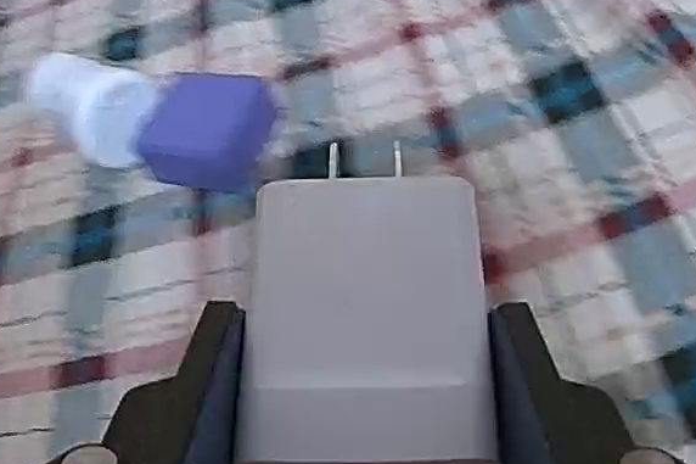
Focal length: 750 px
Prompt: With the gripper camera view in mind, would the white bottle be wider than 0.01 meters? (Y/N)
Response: Y.

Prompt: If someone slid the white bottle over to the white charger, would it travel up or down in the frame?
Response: Down.

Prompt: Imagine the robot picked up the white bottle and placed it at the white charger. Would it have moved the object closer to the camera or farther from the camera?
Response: Closer.

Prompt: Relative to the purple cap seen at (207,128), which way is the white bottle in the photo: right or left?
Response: Left.

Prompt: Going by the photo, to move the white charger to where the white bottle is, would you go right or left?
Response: Left.

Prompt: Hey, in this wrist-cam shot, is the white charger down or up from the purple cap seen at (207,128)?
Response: Down.

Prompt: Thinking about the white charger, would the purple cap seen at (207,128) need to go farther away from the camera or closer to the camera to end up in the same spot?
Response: Closer.

